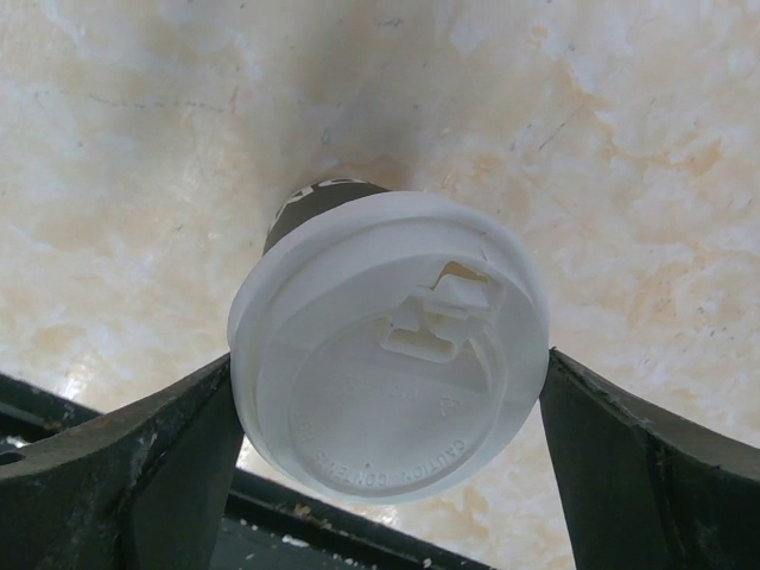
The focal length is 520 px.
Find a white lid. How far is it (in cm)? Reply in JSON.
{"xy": [388, 327], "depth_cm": 12.0}
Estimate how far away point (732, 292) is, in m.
0.291
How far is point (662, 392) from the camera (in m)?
0.314
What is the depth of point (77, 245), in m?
0.219
